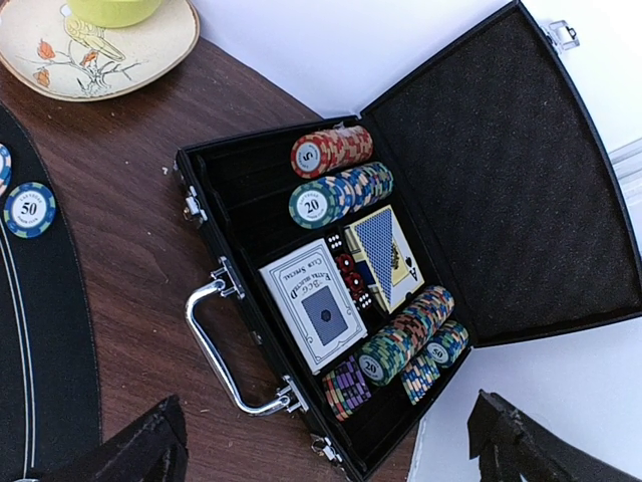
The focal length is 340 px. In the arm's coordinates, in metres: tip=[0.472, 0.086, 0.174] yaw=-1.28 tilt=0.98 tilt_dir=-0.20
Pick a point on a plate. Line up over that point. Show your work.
Plate: at (70, 59)
Where the gripper would land: (201, 391)
Offset right in the image ≈ -0.167 m
Offset up in the image ≈ 0.237 m
Image right, in the arm's axes = (cos(yaw), sin(yaw)) = (cos(-1.28), sin(-1.28)) = (0.287, -0.958)
Image up, in the arm's axes = (-sin(yaw), cos(yaw)) = (0.958, 0.287)
Move = offset right × image right + offset up × image up = -0.167 × (0.287, -0.958) + 0.237 × (0.958, 0.287) = (0.179, 0.228) m
Target = tip + move = (0.472, 0.086) + (0.179, 0.228) = (0.651, 0.314) m
Length of the move = √(0.179² + 0.228²) = 0.290 m
Lined up to begin with (within 0.02 m)? 0.290 ≥ 0.02, so no
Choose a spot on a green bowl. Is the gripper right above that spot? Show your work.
Green bowl: at (112, 14)
Where the gripper would land: (201, 391)
Offset right in the image ≈ -0.144 m
Offset up in the image ≈ 0.272 m
Image right, in the arm's axes = (cos(yaw), sin(yaw)) = (cos(-1.28), sin(-1.28)) = (0.287, -0.958)
Image up, in the arm's axes = (-sin(yaw), cos(yaw)) = (0.958, 0.287)
Move = offset right × image right + offset up × image up = -0.144 × (0.287, -0.958) + 0.272 × (0.958, 0.287) = (0.219, 0.216) m
Target = tip + move = (0.472, 0.086) + (0.219, 0.216) = (0.691, 0.302) m
Length of the move = √(0.219² + 0.216²) = 0.308 m
Lined up (within 0.02 m)? 0.308 ≥ 0.02, so no
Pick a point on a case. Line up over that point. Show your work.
Case: at (507, 201)
Where the gripper would land: (201, 391)
Offset right in the image ≈ 0.223 m
Offset up in the image ≈ 0.158 m
Image right, in the arm's axes = (cos(yaw), sin(yaw)) = (cos(-1.28), sin(-1.28)) = (0.287, -0.958)
Image up, in the arm's axes = (-sin(yaw), cos(yaw)) = (0.958, 0.287)
Move = offset right × image right + offset up × image up = 0.223 × (0.287, -0.958) + 0.158 × (0.958, 0.287) = (0.215, -0.168) m
Target = tip + move = (0.472, 0.086) + (0.215, -0.168) = (0.687, -0.082) m
Length of the move = √(0.215² + (-0.168)²) = 0.273 m
Lined up to begin with (within 0.02 m)? 0.273 ≥ 0.02, so no
